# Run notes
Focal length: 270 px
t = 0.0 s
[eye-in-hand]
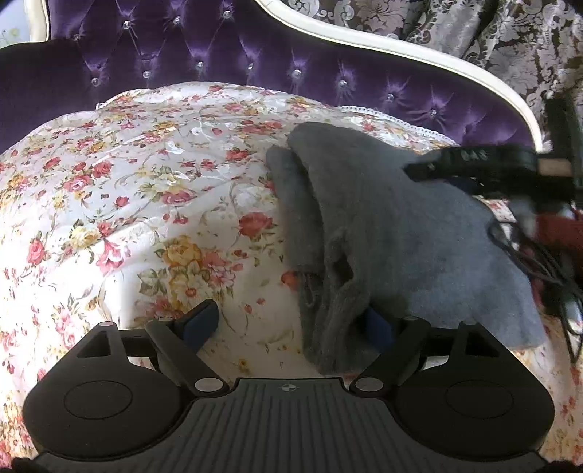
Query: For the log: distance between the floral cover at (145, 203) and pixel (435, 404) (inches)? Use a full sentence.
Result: The distance from the floral cover at (145, 203) to pixel (435, 404) is 8.0 inches.
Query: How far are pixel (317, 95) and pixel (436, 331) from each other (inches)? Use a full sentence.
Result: The real-world distance between pixel (317, 95) and pixel (436, 331) is approximately 19.4 inches.
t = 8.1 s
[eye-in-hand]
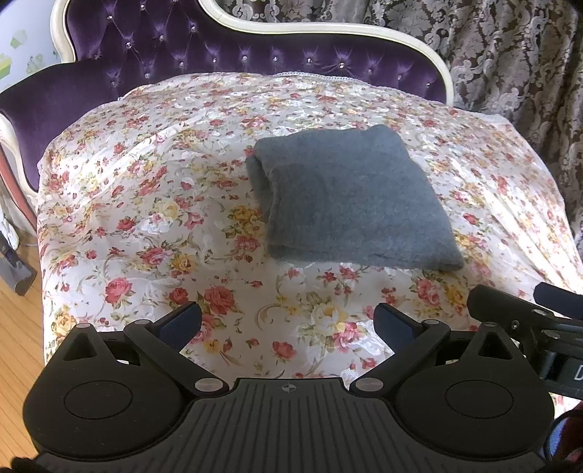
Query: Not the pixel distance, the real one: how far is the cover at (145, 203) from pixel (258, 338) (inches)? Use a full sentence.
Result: The real-world distance between the cover at (145, 203) and pixel (258, 338) is approximately 8.0 inches.
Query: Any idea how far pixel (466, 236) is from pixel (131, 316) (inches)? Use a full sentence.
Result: The distance separating pixel (466, 236) and pixel (131, 316) is roughly 13.3 inches.
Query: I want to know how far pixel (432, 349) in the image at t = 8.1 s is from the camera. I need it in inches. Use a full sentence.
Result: In camera coordinates, pixel (432, 349) in the image at t = 8.1 s has a depth of 2.9 inches.
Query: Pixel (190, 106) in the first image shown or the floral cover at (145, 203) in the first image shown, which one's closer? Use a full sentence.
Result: Depth-wise, of the floral cover at (145, 203) in the first image shown and pixel (190, 106) in the first image shown, the nearer is the floral cover at (145, 203) in the first image shown.
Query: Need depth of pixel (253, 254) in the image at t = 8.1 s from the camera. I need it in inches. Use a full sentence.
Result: In camera coordinates, pixel (253, 254) in the image at t = 8.1 s has a depth of 9.5 inches.
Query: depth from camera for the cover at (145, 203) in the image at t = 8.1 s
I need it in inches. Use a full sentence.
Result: The camera depth at the cover at (145, 203) in the image at t = 8.1 s is 10.8 inches.
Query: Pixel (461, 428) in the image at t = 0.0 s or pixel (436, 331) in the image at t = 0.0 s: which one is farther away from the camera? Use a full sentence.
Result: Of pixel (461, 428) in the image at t = 0.0 s and pixel (436, 331) in the image at t = 0.0 s, the one farther from the camera is pixel (436, 331) in the image at t = 0.0 s.
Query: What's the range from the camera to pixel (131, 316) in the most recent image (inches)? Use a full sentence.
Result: Pixel (131, 316) in the most recent image lies at roughly 6.7 inches from the camera.
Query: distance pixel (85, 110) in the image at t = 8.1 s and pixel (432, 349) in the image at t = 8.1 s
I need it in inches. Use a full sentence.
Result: The distance from pixel (85, 110) in the image at t = 8.1 s to pixel (432, 349) in the image at t = 8.1 s is 30.5 inches.
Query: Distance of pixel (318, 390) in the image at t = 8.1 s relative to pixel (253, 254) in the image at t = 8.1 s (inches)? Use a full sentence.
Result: The real-world distance between pixel (253, 254) in the image at t = 8.1 s and pixel (318, 390) in the image at t = 8.1 s is approximately 7.4 inches.
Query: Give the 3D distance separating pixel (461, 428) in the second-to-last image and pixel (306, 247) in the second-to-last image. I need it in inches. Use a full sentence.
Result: From pixel (461, 428) in the second-to-last image to pixel (306, 247) in the second-to-last image it is 5.4 inches.
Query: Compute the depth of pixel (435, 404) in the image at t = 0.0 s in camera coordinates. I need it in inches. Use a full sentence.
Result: Relative to the camera, pixel (435, 404) in the image at t = 0.0 s sits at a depth of 1.9 inches.
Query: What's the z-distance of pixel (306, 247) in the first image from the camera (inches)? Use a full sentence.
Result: From the lens, pixel (306, 247) in the first image is about 6.6 inches away.
